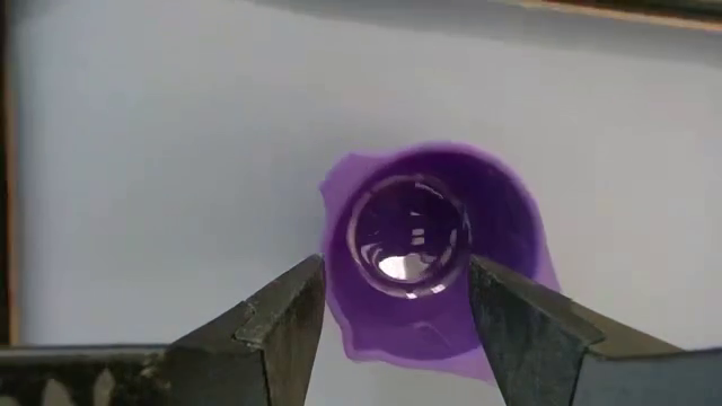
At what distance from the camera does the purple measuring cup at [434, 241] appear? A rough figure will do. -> Approx. 0.16m.
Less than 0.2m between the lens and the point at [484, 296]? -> Yes.
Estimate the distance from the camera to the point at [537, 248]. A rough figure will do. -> Approx. 0.12m.
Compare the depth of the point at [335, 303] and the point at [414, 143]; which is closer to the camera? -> The point at [335, 303].
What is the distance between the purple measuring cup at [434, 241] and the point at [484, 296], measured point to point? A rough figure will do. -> Approx. 0.06m.
